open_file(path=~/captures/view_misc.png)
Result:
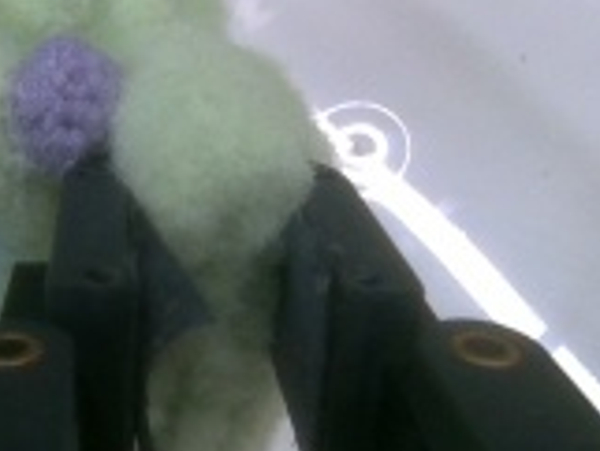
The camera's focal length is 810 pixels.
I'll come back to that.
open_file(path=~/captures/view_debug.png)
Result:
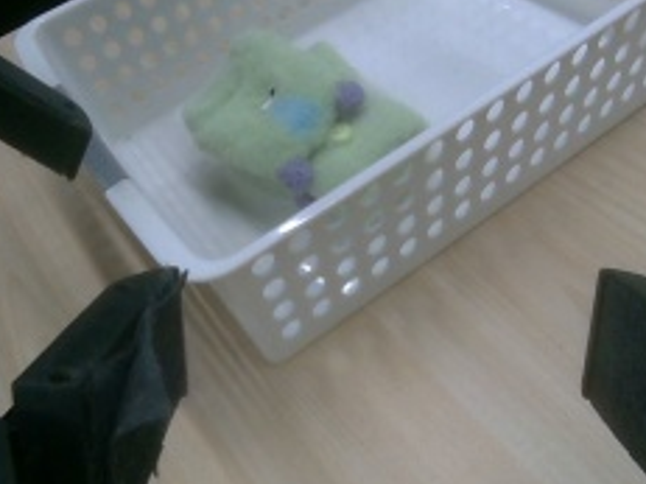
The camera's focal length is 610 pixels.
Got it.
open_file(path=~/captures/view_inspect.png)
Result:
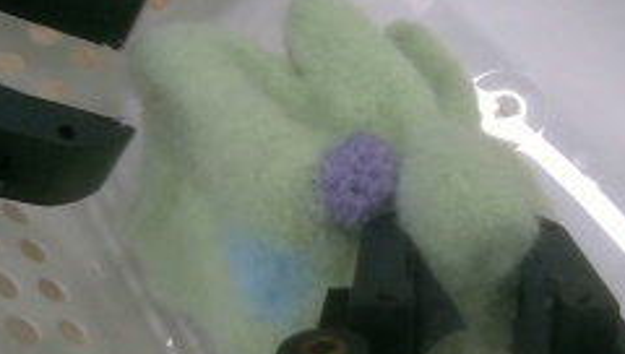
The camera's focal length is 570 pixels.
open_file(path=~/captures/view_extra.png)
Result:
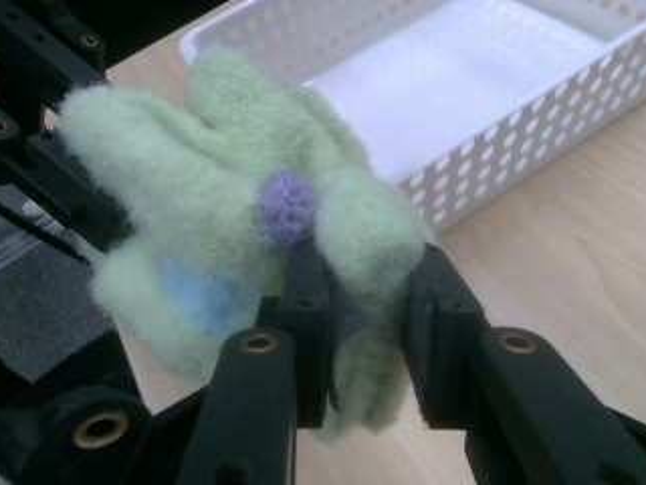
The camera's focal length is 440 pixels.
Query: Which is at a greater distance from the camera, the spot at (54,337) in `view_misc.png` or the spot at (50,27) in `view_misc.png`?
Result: spot at (50,27) in `view_misc.png`
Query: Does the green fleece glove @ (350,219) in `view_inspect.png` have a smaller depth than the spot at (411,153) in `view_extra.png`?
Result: Yes
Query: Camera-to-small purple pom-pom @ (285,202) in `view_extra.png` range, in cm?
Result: 9
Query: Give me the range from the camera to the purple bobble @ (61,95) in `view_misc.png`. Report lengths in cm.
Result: 9
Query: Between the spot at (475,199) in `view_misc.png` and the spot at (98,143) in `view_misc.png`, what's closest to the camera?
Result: spot at (98,143) in `view_misc.png`
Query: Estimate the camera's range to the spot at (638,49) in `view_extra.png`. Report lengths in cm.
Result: 23
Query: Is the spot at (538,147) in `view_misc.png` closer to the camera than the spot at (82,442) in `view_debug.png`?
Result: No
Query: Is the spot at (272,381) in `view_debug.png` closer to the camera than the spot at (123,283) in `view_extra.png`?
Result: No
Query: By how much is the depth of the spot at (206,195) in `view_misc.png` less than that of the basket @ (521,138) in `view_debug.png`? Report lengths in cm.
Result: 16
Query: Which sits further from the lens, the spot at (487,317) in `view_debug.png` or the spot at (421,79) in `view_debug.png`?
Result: spot at (421,79) in `view_debug.png`
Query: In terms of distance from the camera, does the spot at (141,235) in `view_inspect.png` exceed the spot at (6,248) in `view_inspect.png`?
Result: No
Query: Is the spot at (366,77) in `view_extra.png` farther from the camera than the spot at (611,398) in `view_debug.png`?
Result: Yes
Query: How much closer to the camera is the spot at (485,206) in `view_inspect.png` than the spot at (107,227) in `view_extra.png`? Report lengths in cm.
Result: 3
